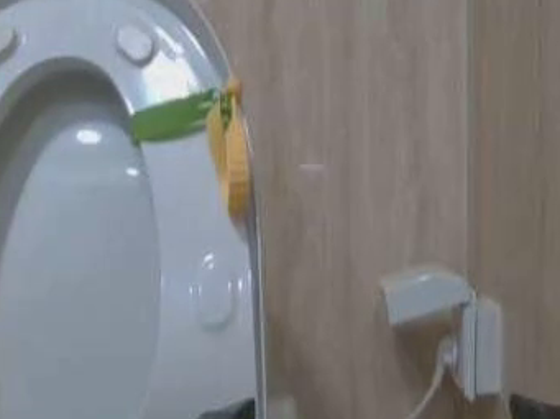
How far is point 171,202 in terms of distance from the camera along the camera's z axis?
18.67 inches

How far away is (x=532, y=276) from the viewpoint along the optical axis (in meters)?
0.530

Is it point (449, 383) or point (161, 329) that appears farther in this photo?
point (449, 383)

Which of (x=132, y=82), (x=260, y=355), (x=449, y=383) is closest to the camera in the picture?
(x=260, y=355)

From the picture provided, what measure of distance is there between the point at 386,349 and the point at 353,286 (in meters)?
0.079

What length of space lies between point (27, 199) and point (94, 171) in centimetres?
6.4

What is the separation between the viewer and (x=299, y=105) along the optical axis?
768 millimetres

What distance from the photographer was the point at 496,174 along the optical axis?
64.2 centimetres

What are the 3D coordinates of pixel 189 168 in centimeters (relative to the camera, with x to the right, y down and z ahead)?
(-7.5, -2.6, 48.0)

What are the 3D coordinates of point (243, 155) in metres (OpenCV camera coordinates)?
(-0.026, -0.032, 0.430)

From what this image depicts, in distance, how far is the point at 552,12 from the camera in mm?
490

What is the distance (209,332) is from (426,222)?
40.7 cm

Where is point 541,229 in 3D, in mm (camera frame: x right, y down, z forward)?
(267, 14, 510)

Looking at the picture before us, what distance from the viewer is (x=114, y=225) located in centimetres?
53.7

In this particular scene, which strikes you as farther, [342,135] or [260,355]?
[342,135]

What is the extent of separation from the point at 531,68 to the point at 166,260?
39.5 centimetres

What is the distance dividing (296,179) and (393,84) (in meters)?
0.173

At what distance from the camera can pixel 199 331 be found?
0.422 metres

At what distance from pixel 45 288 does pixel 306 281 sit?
33.2cm

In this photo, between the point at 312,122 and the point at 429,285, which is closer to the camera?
the point at 429,285

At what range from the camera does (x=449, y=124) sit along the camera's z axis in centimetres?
73.8

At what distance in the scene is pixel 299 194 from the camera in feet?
2.482

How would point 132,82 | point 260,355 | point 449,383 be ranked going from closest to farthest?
point 260,355 < point 132,82 < point 449,383
